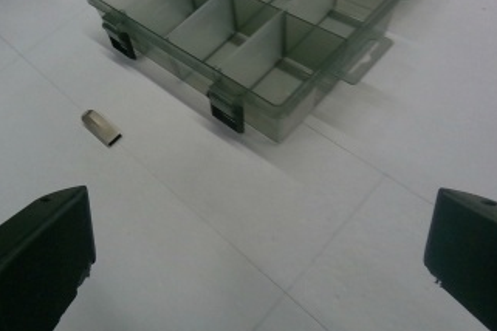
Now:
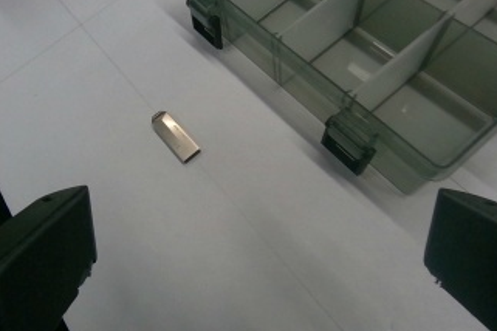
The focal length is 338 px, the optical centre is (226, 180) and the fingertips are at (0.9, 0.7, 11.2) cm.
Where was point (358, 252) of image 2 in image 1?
[246, 191]
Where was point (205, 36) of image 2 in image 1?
[122, 51]
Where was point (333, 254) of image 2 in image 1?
[228, 195]
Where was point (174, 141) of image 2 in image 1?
[100, 130]
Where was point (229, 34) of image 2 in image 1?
[140, 47]
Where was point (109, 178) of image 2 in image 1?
[47, 169]
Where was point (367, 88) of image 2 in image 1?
[231, 64]
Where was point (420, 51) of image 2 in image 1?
[272, 39]
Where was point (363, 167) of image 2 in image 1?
[241, 126]
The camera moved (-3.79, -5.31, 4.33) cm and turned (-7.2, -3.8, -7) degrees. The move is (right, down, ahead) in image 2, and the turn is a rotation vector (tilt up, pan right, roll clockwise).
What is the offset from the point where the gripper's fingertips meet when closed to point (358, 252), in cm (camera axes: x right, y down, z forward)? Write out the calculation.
Match in image 1: (246, 191)
Lens distortion: small
Without the rotation = (246, 191) rotated by (7.2, 3.8, 7) degrees = (270, 152)
Disparity in y = 152 − 252 = -100 px
Pixels from centre = 152 − 180 = -28 px
Depth = (focal length × move down − pixels from centre × move ahead) ÷ disparity = (338 × (-5.31) − (-28) × 4.33) ÷ (-100) = (-1794.78 − (-121.24)) ÷ (-100) = -1673.54 ÷ (-100) = 16.7 cm
Right of the camera = (x − centre x) × depth ÷ focal length = (358 − 226) × 16.7 ÷ 338 = 6.5 cm
Down from the camera = (y − centre y) × depth ÷ focal length = (252 − 180) × 16.7 ÷ 338 = 3.6 cm
Offset = (right, down, depth) − fingertips = (6.5, 3.6, 16.7) − (0.9, 0.7, 11.2) = (5.6, 2.9, 5.5) cm
Between the fingers? no
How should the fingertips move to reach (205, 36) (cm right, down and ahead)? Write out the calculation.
Match in image 1: (122, 51)
Lens distortion: small
Without the rotation = (122, 51) rotated by (7.2, 3.8, 7) degrees = (160, -9)
Disparity in x = 160 − 205 = -45 px
Pixels from centre = 160 − 226 = -66 px
Depth = (focal length × move right − pixels from centre × move ahead) ÷ disparity = (338 × (-3.79) − (-66) × 4.33) ÷ (-45) = (-1281.02 − (-285.78)) ÷ (-45) = -995.24 ÷ (-45) = 22.1 cm
Right of the camera = (x − centre x) × depth ÷ focal length = (205 − 226) × 22.1 ÷ 338 = -1.4 cm
Down from the camera = (y − centre y) × depth ÷ focal length = (36 − 180) × 22.1 ÷ 338 = -9.4 cm
Offset = (right, down, depth) − fingertips = (-1.4, -9.4, 22.1) − (0.9, 0.7, 11.2) = (-2.3, -10.1, 10.9) cm
Between the fingers? no
